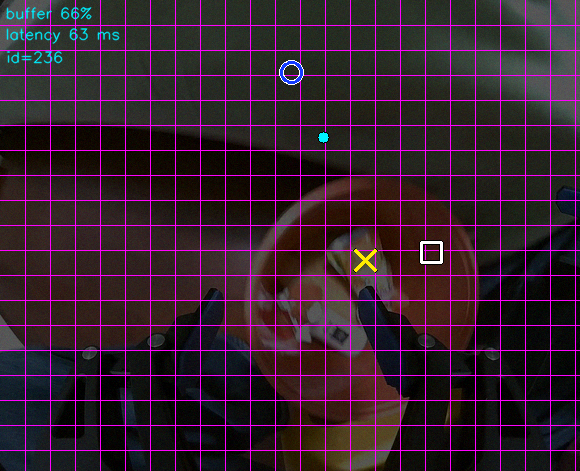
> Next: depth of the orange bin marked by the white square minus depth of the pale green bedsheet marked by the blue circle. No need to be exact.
5 in.
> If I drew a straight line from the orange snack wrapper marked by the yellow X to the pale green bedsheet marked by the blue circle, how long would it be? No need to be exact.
9 in.
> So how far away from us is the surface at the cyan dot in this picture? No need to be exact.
8 in.
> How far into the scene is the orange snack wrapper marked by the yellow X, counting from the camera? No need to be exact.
11 in.
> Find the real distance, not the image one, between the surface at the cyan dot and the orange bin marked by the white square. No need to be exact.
7 in.
